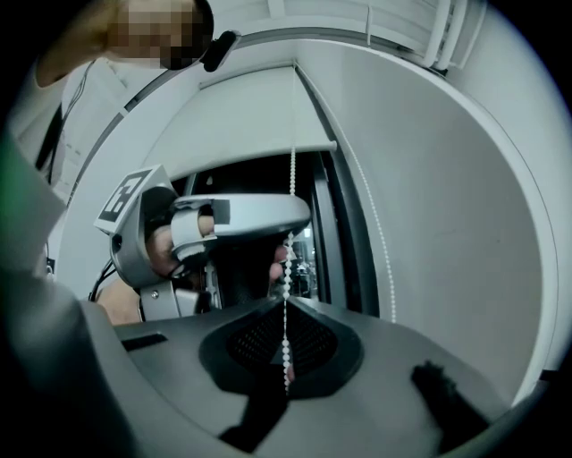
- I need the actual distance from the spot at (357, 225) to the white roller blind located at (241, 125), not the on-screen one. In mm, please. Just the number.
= 418
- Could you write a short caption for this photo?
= A hand-held gripper works at a window with a partly lowered roller blind.
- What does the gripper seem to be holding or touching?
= A white beaded cord
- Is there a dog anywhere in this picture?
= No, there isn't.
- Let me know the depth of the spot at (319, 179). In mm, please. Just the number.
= 323
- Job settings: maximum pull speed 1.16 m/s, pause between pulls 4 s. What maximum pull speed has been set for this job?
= The maximum pull speed is set to 1.16 m/s.
